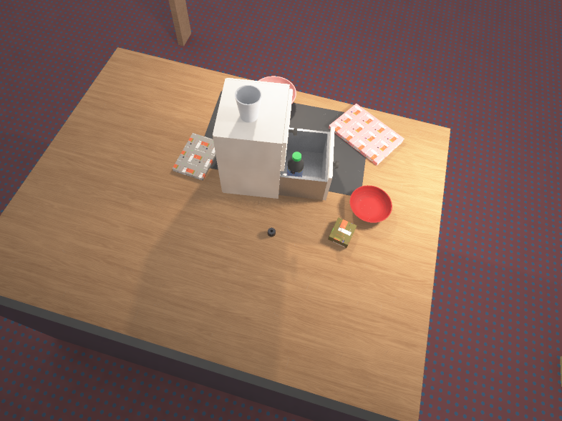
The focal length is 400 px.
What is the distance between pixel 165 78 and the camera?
65.77 inches

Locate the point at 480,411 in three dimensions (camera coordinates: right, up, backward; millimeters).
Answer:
(902, -911, -1822)

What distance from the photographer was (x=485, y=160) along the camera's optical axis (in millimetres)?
2483

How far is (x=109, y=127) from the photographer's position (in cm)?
154.0

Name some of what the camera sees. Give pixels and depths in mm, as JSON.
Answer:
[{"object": "book", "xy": [196, 157], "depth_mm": 1475}, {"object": "bottle", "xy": [295, 165], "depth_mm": 1345}, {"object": "box", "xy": [342, 232], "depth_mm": 1347}, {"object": "cup", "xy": [248, 98], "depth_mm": 1163}]

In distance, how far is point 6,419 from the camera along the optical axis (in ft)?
5.669

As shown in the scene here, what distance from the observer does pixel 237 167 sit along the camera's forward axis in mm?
1276

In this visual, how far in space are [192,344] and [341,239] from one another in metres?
0.571

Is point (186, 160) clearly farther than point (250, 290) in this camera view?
Yes

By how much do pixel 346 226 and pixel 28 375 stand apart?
1587 mm

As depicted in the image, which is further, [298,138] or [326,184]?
[298,138]

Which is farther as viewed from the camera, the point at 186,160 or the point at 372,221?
the point at 186,160

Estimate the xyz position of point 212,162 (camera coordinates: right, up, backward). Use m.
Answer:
(-0.252, 0.177, -1.481)

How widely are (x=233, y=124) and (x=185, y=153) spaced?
379mm

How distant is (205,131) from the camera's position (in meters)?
1.552

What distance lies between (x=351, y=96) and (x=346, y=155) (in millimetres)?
1302

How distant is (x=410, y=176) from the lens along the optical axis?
149.4 centimetres

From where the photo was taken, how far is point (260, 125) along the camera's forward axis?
46.16 inches
